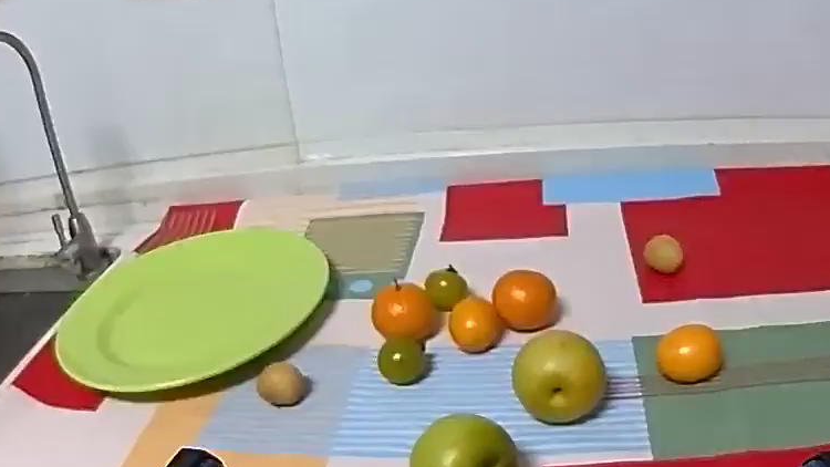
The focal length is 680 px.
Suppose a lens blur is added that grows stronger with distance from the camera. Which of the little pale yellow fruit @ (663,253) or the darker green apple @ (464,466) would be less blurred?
the darker green apple

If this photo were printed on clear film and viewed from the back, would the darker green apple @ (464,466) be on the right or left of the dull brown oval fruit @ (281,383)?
left

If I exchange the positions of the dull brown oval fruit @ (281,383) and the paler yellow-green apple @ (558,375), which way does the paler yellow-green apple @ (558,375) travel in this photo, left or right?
left

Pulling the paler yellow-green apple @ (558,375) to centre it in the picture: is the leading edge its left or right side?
left

